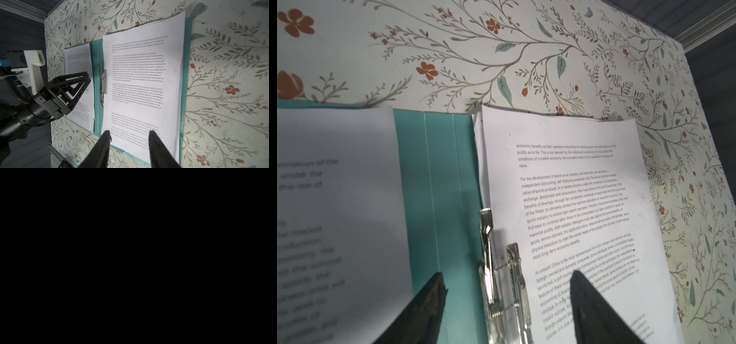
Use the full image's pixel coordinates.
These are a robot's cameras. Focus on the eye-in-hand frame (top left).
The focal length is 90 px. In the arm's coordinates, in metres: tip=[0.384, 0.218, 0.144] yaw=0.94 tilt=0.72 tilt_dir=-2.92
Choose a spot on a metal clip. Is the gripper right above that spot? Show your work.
Metal clip: pixel (101, 84)
Where the gripper would land: (161, 106)
Error right in the image ≈ -0.177 m
Error up in the image ≈ 0.040 m
Image right, in the arm's axes = (cos(yaw), sin(yaw)) = (cos(0.94), sin(0.94)) = (0.590, 0.808)
Image up, in the arm's axes = (-sin(yaw), cos(yaw)) = (-0.808, 0.590)
Move = error right × image right + error up × image up = -0.177 × (0.590, 0.808) + 0.040 × (-0.808, 0.590) = (-0.137, -0.119) m
Target = tip + move = (0.384, 0.218) + (-0.137, -0.119) = (0.247, 0.099) m
Distance to move = √((-0.137)² + (-0.119)²) = 0.181 m
Lined up (within 0.02 m)? 0.181 ≥ 0.02, so no
